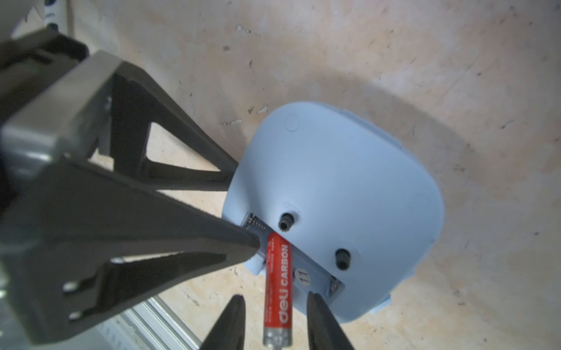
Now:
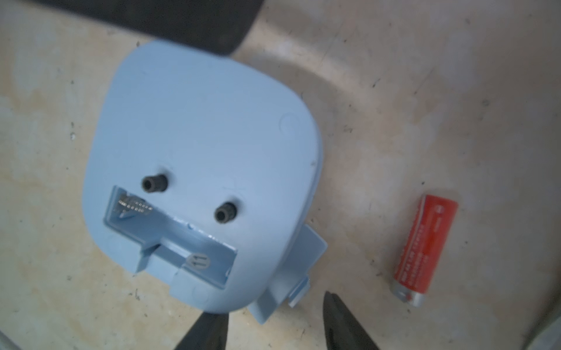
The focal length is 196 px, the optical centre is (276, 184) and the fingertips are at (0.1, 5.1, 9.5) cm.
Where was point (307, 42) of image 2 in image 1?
[432, 72]
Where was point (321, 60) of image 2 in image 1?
[445, 93]
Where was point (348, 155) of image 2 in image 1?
[454, 193]
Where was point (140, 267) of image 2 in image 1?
[258, 271]
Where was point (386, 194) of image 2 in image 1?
[489, 236]
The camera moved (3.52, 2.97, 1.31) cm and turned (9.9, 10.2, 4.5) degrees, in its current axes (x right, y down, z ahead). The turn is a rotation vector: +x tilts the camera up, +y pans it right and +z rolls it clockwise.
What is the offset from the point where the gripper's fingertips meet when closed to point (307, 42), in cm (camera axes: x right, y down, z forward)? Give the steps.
In image 1: (432, 72)
Lens distortion: small
Without the rotation = (432, 72) rotated by (-9.9, -10.2, -4.5) degrees = (367, 114)
Parallax in y = 114 − 42 = 72 px
Pixels from centre = 114 − 184 = -70 px
Depth = (focal length × move down − pixels from centre × move ahead) ÷ parallax = (196 × 2.97 − (-70) × 1.31) ÷ 72 = (582.12 − (-91.7)) ÷ 72 = 673.82 ÷ 72 = 9.4 cm
Right of the camera ≈ 1.5 cm
Down from the camera ≈ -6.4 cm
From the fingertips = (right, down, depth) − fingertips = (1.5, -6.4, 9.4) − (0.1, 5.1, 9.5) = (1.4, -11.5, -0.1) cm
Would the fingertips close on that exact spot? no
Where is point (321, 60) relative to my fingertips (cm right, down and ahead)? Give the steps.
In image 1: (445, 93)
Lens distortion: small
Without the rotation = (445, 93) rotated by (-9.9, -10.2, -4.5) degrees = (379, 130)
Parallax in y = 130 − 60 = 70 px
Pixels from centre = 130 − 184 = -54 px
Depth = (focal length × move down − pixels from centre × move ahead) ÷ parallax = (196 × 2.97 − (-54) × 1.31) ÷ 70 = (582.12 − (-70.74)) ÷ 70 = 652.86 ÷ 70 = 9.3 cm
Right of the camera ≈ 2.1 cm
Down from the camera ≈ -5.5 cm
From the fingertips = (right, down, depth) − fingertips = (2.1, -5.5, 9.3) − (0.1, 5.1, 9.5) = (2.0, -10.6, -0.2) cm
Would the fingertips close on that exact spot? no
